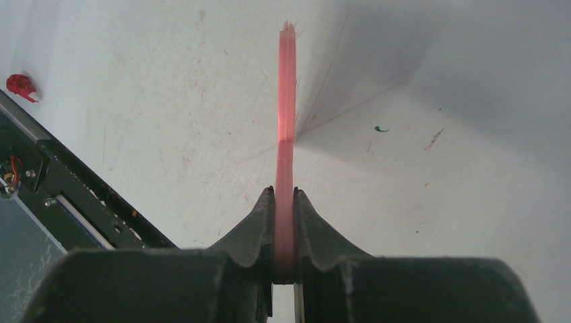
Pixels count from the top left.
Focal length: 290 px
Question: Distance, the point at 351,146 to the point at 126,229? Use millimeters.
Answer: 331mm.

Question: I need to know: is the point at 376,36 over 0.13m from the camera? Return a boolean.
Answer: True

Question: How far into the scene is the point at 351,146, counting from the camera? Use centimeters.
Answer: 27.8cm.

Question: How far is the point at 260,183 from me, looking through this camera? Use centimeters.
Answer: 31.9cm.

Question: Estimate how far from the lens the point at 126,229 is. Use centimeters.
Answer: 40.3cm.

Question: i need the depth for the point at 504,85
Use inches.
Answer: 9.0in.

